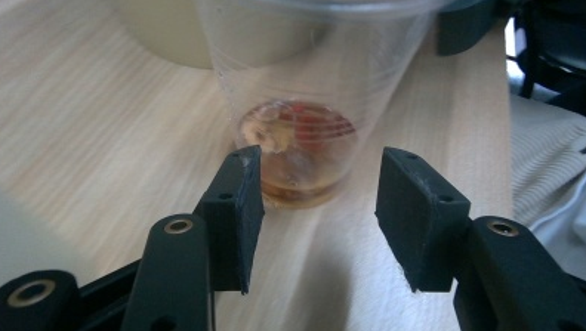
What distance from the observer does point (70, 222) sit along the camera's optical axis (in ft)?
0.420

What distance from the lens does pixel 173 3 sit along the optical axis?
15.4 cm

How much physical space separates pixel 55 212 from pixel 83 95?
6.9 cm

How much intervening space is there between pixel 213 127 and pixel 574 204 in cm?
21.1

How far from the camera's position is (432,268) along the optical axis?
0.078m

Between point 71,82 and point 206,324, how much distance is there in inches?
7.08

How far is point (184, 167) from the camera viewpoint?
14.5cm

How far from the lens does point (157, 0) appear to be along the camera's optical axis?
0.155m

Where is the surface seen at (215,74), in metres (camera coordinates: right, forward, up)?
(-0.044, 0.180, 0.052)

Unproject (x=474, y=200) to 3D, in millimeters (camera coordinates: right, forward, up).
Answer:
(81, 143, -16)

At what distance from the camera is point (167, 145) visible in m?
0.151

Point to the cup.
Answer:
(304,96)

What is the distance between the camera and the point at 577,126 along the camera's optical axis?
0.721 ft

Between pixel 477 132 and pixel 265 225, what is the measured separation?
0.392ft

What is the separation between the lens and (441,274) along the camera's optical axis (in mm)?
78

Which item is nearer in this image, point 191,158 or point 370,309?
point 370,309

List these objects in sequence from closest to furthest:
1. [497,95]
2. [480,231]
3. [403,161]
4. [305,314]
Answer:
[480,231] → [403,161] → [305,314] → [497,95]

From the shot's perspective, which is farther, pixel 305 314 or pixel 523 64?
pixel 523 64
